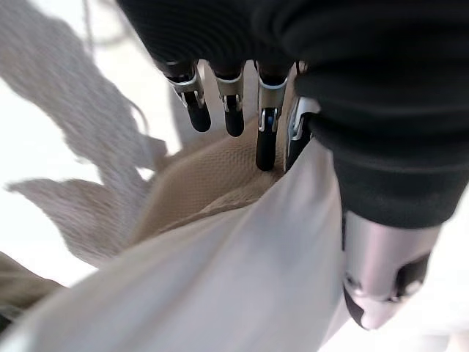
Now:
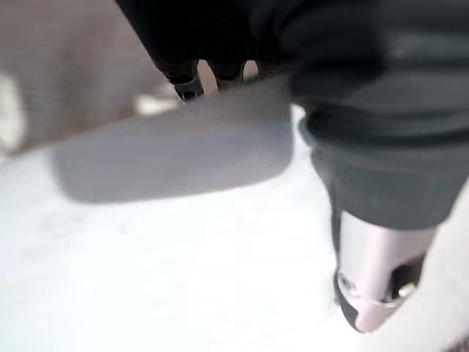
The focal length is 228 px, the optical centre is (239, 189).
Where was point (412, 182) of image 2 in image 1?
on the gripper
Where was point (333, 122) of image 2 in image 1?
on the gripper
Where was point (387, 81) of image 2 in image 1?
on the gripper
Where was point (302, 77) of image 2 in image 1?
on the gripper
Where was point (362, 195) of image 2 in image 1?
on the gripper
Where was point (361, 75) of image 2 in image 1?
on the gripper
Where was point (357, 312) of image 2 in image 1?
on the gripper
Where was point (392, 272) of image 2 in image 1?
on the gripper
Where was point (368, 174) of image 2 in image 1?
on the gripper
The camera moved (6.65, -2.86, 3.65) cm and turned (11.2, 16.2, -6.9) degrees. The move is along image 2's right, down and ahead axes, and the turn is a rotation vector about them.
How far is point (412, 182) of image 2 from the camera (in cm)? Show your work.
Match in image 1: it moves with the camera, so can't triangulate
Depth by eye ≈ 5.9 cm
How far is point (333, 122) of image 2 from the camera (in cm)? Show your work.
Match in image 1: it moves with the camera, so can't triangulate
Depth by eye ≈ 6.2 cm
